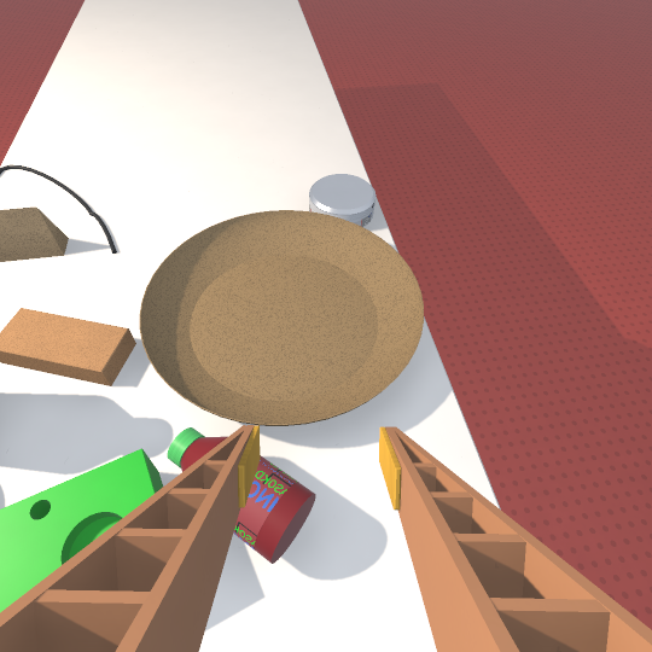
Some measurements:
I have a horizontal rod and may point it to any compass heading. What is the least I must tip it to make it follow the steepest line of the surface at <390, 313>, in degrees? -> About 30 deg.
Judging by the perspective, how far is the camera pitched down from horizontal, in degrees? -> About 51 deg.
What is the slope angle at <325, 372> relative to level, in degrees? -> About 0 deg.
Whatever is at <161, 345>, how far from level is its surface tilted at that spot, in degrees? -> About 40 deg.
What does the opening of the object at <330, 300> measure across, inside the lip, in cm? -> About 28 cm.
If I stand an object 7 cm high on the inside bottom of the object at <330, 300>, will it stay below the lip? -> No.
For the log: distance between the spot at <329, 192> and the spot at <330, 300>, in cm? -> About 16 cm.
